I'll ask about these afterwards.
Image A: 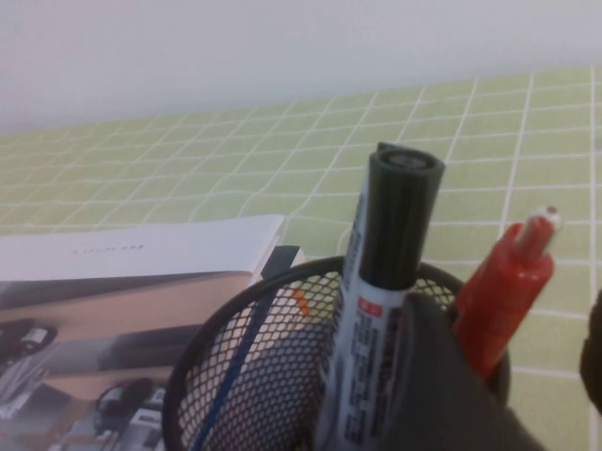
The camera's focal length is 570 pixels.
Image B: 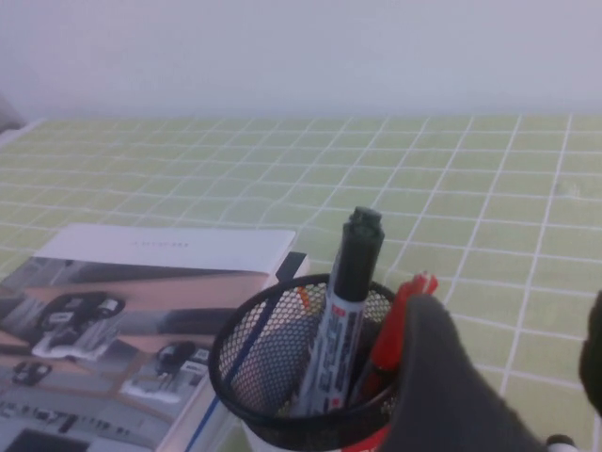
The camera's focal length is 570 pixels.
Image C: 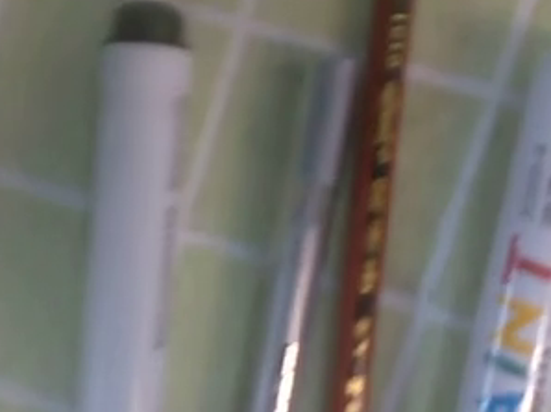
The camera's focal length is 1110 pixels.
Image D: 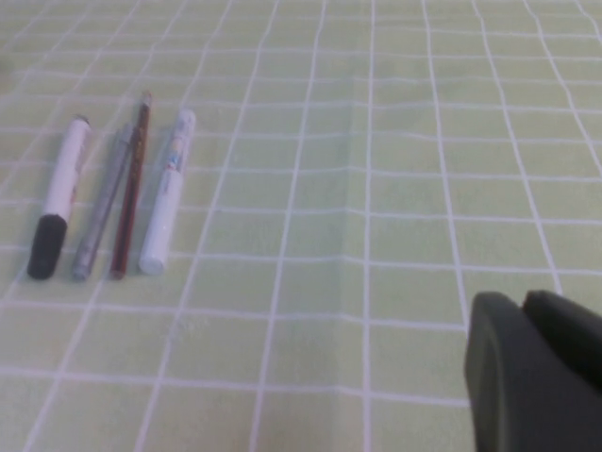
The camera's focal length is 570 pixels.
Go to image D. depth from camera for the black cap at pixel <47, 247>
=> About 32 centimeters.
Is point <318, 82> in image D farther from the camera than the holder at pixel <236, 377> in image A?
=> Yes.
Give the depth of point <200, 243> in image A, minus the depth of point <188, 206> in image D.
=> -6 centimeters.
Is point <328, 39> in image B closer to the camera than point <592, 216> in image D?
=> No.
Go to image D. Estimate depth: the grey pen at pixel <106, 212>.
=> About 35 centimeters.
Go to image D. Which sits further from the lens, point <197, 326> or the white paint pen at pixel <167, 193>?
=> The white paint pen at pixel <167, 193>.
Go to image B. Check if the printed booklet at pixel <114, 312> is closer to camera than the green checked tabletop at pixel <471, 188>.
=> Yes.
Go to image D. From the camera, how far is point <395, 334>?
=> About 28 centimeters.
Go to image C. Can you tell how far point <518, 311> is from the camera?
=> About 19 centimeters.
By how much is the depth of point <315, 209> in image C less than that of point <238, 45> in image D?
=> 31 centimeters.
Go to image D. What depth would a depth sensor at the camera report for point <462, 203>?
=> About 35 centimeters.
